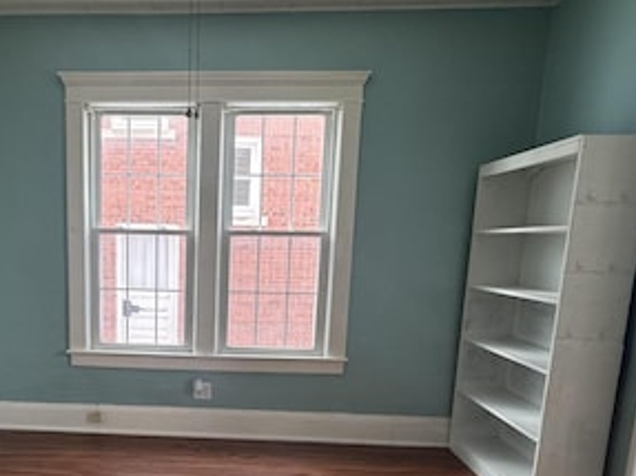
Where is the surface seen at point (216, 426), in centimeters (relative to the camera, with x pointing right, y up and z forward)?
(-70, -129, 364)

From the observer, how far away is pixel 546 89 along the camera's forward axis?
13.0ft

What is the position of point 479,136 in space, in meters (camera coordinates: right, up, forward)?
(0.91, 0.56, 3.95)

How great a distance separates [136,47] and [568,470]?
3375mm

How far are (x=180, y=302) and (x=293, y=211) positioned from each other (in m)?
0.96

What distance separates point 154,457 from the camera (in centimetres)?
314

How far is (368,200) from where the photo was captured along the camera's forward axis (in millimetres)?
3847

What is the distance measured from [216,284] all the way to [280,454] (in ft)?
3.91

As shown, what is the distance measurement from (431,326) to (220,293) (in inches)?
54.8

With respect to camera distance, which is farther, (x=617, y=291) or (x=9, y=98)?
(x=9, y=98)

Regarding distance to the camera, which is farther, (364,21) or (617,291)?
(364,21)

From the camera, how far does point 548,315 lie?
11.7 feet

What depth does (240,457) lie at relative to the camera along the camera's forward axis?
130 inches

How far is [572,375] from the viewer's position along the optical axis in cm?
288

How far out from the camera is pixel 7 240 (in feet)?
11.4

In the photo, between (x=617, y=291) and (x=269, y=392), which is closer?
(x=617, y=291)

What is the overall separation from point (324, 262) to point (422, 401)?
44.9 inches

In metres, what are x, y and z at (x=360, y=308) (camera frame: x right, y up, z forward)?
(0.23, -0.49, 3.83)

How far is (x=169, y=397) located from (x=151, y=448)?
0.42 m

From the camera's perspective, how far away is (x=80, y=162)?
3549mm

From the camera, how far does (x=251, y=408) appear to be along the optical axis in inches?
145
